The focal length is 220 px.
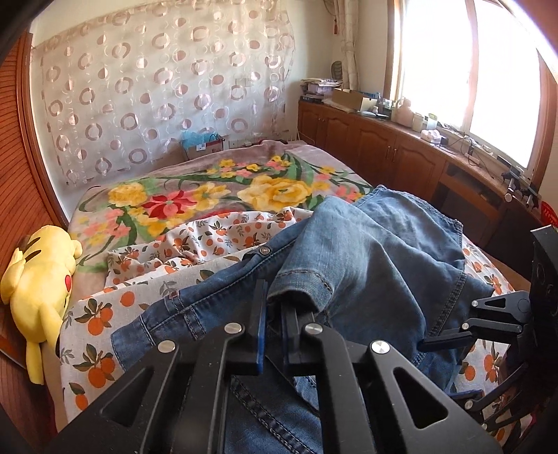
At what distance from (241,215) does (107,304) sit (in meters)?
0.525

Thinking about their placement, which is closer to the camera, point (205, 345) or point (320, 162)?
point (205, 345)

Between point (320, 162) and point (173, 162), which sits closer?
point (320, 162)

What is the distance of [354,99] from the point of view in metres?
1.319

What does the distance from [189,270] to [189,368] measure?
0.599 feet

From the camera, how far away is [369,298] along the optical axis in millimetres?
157

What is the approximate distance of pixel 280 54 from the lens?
1406 mm

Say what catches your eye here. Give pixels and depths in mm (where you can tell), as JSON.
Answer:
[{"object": "yellow plush toy", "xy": [38, 290]}, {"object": "big floral blanket", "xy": [209, 196], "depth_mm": 828}, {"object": "orange-print sheet", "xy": [93, 325]}, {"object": "jeans", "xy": [366, 265], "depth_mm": 164}]

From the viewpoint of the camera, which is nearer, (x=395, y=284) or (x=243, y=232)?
(x=395, y=284)

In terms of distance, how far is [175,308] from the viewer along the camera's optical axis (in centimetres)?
15.4

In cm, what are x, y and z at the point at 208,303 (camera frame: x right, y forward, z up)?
(-5.3, 16.3, -5.5)

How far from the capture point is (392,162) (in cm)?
125.1

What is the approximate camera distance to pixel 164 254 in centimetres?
54.0

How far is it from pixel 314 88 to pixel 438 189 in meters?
1.386

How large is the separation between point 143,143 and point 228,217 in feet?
4.290

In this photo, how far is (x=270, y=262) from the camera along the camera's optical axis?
0.192 metres

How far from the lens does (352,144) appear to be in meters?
1.506

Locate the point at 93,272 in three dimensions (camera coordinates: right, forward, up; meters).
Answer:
(-0.510, 0.442, -0.104)
